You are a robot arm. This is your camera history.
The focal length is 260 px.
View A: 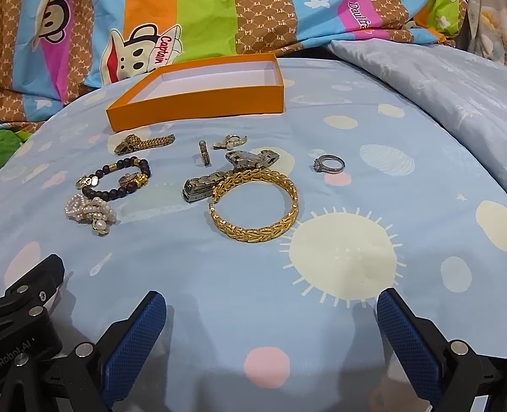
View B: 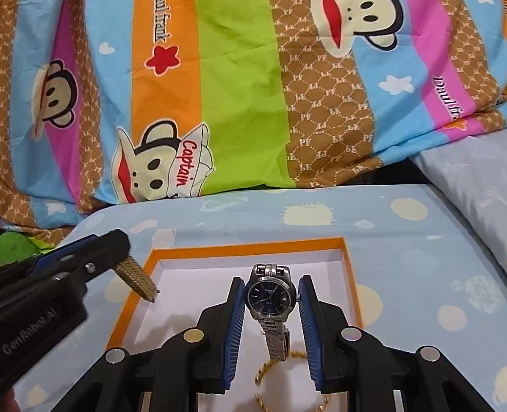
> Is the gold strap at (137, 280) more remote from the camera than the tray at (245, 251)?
no
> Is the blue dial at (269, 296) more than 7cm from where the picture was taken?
yes
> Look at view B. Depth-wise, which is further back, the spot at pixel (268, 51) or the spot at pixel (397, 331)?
spot at pixel (268, 51)
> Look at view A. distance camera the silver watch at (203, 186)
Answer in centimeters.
17.7
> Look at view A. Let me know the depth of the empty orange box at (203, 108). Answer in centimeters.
26.7
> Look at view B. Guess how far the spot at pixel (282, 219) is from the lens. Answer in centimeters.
33.2
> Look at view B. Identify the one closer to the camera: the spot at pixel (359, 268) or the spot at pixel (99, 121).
spot at pixel (359, 268)
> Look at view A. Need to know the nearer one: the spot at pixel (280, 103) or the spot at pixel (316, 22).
spot at pixel (280, 103)
